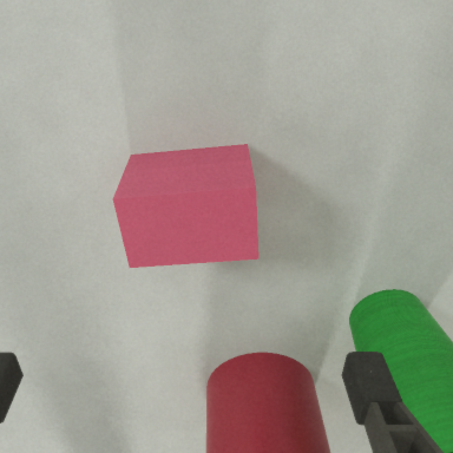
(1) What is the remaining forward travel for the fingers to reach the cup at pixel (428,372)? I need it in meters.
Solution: Around 0.046 m to go.
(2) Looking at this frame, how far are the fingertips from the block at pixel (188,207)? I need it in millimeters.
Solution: Approximately 69 mm.
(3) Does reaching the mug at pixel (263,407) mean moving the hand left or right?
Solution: Right, as far as I can tell.
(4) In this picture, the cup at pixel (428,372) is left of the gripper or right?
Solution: Should be right.
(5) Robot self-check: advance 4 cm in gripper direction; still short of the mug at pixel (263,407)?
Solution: Yes.
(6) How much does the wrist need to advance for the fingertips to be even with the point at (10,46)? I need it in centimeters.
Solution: 11.6 cm more.
